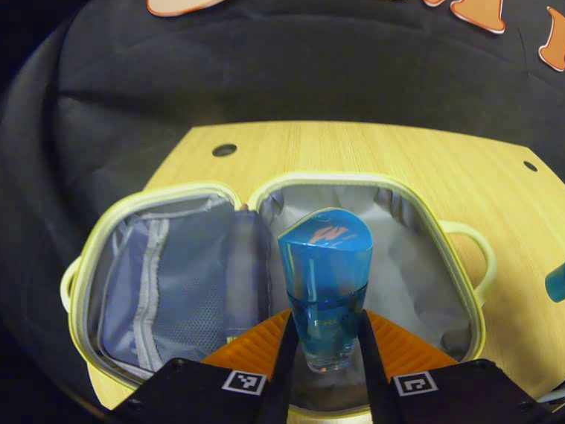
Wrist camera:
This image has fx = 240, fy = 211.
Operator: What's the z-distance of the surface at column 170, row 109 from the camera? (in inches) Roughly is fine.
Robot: 21
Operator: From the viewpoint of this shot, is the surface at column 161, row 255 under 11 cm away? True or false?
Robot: False.
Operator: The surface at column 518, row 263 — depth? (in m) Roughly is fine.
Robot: 0.24
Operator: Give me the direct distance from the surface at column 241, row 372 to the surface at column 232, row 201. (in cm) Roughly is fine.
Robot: 26
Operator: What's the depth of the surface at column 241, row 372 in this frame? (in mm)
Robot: 71
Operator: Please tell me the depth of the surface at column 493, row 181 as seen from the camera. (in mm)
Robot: 386
